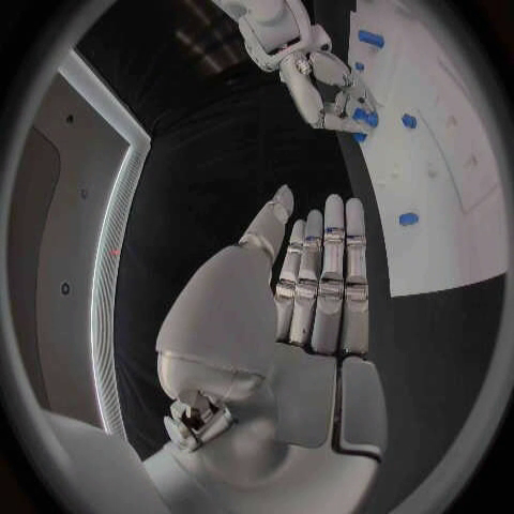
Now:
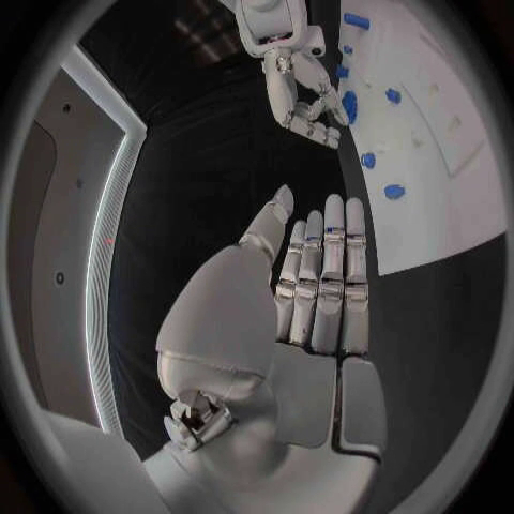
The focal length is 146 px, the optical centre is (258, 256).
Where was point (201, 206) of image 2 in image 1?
[208, 218]
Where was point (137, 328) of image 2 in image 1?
[144, 338]
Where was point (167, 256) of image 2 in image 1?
[174, 268]
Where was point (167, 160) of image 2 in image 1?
[172, 170]
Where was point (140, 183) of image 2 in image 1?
[145, 194]
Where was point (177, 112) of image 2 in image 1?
[180, 123]
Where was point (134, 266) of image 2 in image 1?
[140, 277]
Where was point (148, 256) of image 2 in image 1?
[154, 267]
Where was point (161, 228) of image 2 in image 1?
[167, 240]
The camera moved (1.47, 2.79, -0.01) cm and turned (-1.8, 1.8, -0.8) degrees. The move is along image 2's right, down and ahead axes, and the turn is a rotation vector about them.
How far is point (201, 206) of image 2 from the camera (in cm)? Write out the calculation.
Same point in image 1: (208, 218)
Lens distortion: too large to triangulate
Depth by eye ≈ 84.8 cm
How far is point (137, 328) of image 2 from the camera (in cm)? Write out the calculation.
Same point in image 1: (144, 338)
Lens distortion: too large to triangulate
Depth by eye ≈ 83.8 cm
